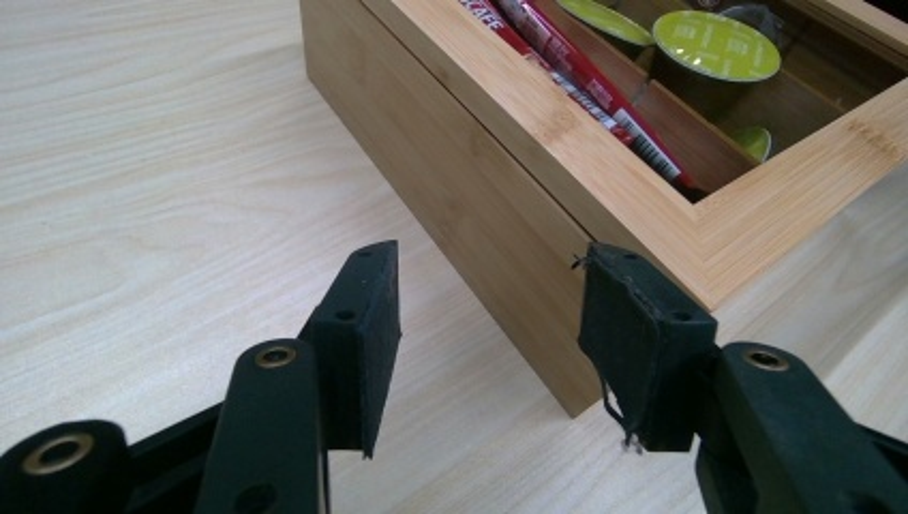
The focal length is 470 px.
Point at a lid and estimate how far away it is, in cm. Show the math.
Location: (716, 48)
Edges: (653, 25), (777, 67)
Apparent size = sqrt((777 - 653)**2 + (67 - 25)**2) = 131 px
Real size ~ 5.3 cm
Distance from the camera = focal length * real size / apparent size = 470 * 5.3 / 131 = 19.0 cm
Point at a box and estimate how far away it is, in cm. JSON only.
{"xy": [519, 183], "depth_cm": 14.5}
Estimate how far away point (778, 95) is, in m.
0.20
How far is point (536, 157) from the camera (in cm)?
13.4
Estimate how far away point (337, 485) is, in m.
0.15
